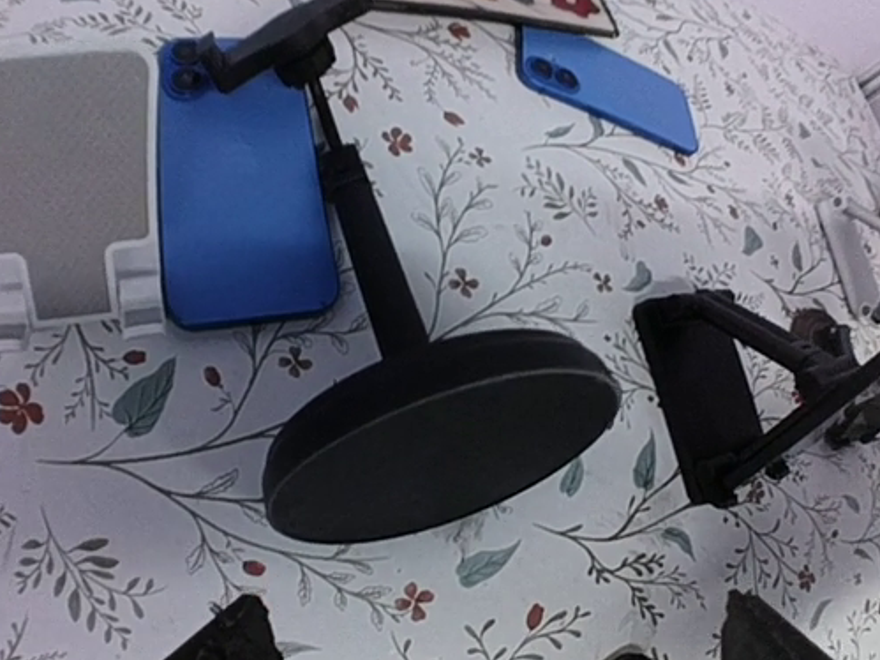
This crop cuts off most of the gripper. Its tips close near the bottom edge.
### Would lining up on the blue phone @ (249,177) mean heading right?
A. Yes
B. No
B.

### What left/right and up/down correction puts the white stand @ (62,177) dead ahead of the jaws?
A. right by 5.2 inches, down by 2.6 inches
B. right by 5.2 inches, up by 2.6 inches
C. left by 5.2 inches, down by 2.6 inches
D. left by 5.2 inches, up by 2.6 inches
D.

### How far ahead of the fingertips is the white stand @ (62,177), measured along the gripper's pointing direction?
A. 5.2 inches
B. 3.4 inches
B.

### tcp to the blue phone @ (249,177) along the approach axis, how far
A. 6.9 inches
B. 4.6 inches
C. 3.1 inches
D. 2.0 inches
A.

